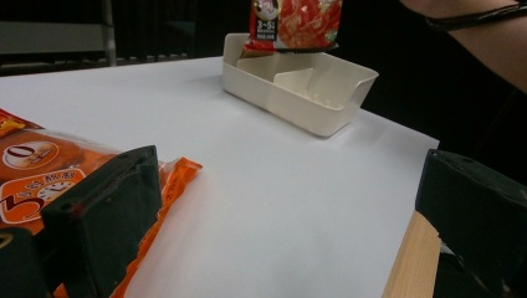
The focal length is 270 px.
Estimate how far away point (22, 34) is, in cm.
133.5
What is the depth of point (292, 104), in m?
0.393
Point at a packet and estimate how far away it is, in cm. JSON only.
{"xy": [292, 21], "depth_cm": 40.1}
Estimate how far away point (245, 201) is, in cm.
25.5
